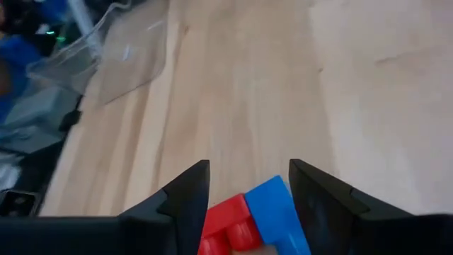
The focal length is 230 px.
[request] fingers -> the small blue block at (267, 198): lateral, vertical, depth?
Options: right 1.8 cm, up 5.0 cm, forward 4.1 cm | right 1.8 cm, down 5.0 cm, forward 4.1 cm
[reply] right 1.8 cm, down 5.0 cm, forward 4.1 cm
[request] is it lined up with the red block at (230, 230) within 4 cm or not
Options: Yes | No
[reply] No
[request] How far forward, along the gripper's axis, is the red block at (230, 230) from the tips of the jaws?
Options: 3.9 cm | 2.7 cm
[reply] 3.9 cm
